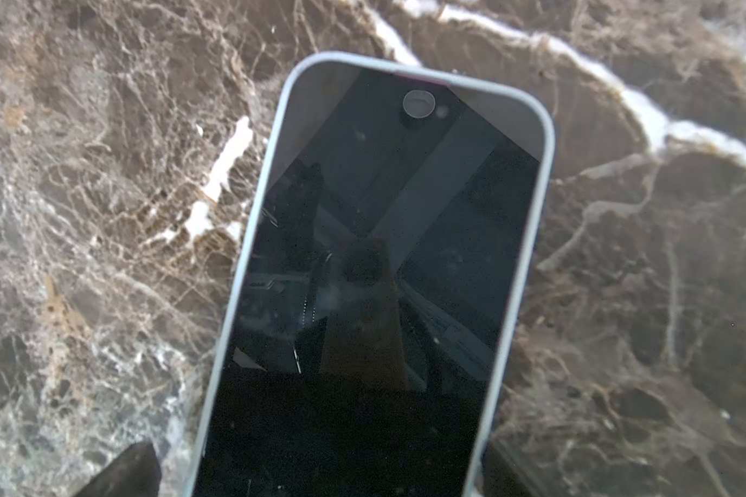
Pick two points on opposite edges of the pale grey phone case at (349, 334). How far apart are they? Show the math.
Physical size ≈ 7.7 cm
Edge pixels: (227, 307), (505, 369)
Size in pixels = √((505 − 227)² + (369 − 307)²) = 285 px
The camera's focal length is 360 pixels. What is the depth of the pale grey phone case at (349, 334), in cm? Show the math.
Distance = focal length × physical size ÷ size in pixels = 360 × 7.7 ÷ 285 = 9.7 cm
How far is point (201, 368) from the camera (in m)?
0.113
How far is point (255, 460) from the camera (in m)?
0.101
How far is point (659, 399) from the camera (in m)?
0.100
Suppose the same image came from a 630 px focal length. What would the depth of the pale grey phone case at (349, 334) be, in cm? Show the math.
Distance = focal length × physical size ÷ size in pixels = 630 × 7.7 ÷ 285 = 17.0 cm
